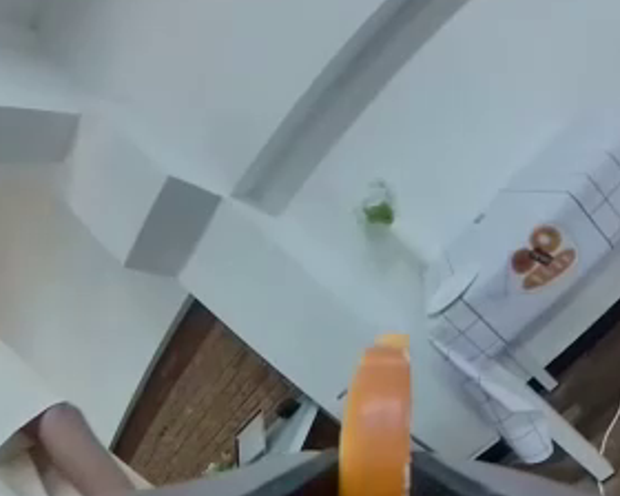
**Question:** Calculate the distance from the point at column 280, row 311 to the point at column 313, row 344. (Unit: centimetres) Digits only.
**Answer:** 16.8

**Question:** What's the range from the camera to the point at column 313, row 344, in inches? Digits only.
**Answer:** 46.0

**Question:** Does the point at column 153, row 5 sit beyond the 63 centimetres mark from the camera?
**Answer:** Yep.

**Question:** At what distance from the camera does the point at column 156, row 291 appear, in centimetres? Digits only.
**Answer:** 142.6

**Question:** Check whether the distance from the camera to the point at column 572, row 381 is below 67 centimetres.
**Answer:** Nope.

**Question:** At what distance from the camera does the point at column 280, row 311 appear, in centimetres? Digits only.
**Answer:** 118.5

